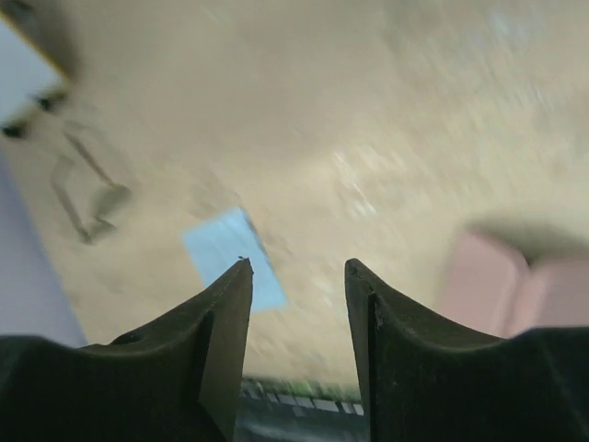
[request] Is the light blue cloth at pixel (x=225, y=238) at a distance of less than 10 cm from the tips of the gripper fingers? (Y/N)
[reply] N
